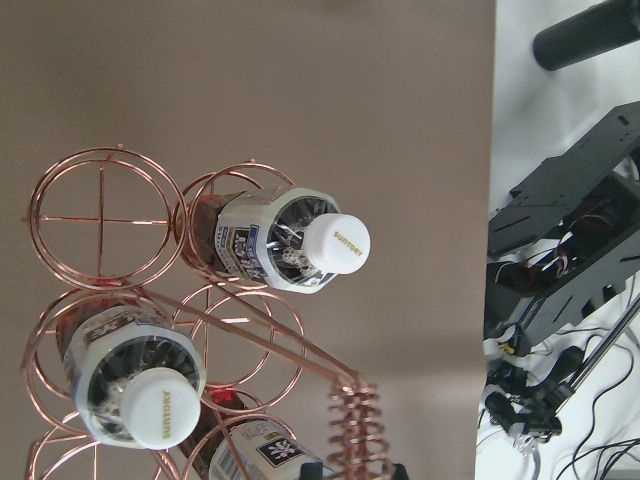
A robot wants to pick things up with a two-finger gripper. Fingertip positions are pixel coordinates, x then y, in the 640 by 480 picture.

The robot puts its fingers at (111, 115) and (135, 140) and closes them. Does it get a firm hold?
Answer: No

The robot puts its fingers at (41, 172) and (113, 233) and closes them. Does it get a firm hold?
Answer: Yes

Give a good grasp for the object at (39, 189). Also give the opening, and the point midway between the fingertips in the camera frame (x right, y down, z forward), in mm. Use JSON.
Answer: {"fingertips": [[43, 164], [116, 224]], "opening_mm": 90, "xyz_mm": [-248, -49, 481]}

